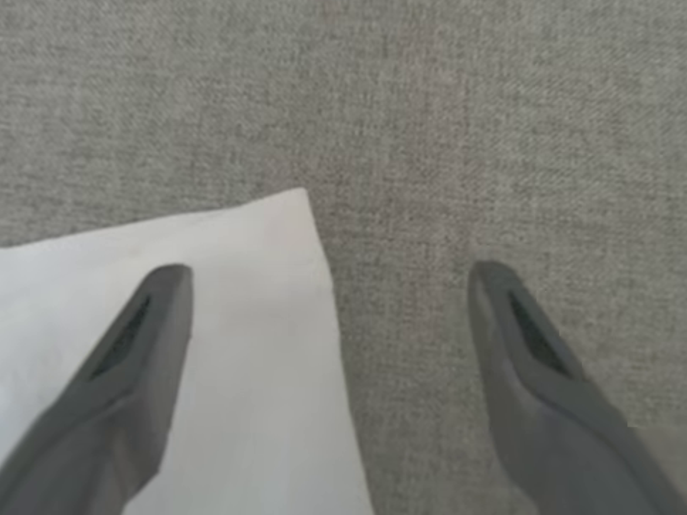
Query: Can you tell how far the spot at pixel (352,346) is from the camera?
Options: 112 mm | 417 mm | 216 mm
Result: 112 mm
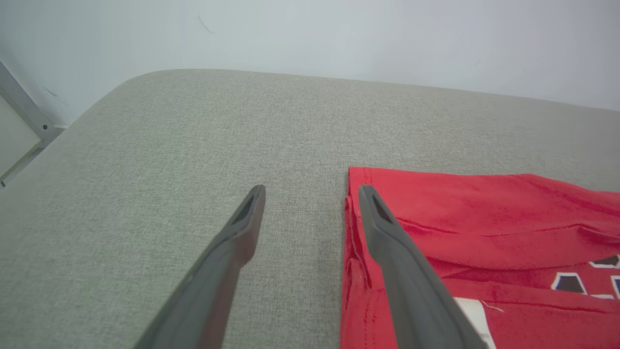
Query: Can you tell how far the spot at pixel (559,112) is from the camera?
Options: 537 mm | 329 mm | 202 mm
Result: 329 mm
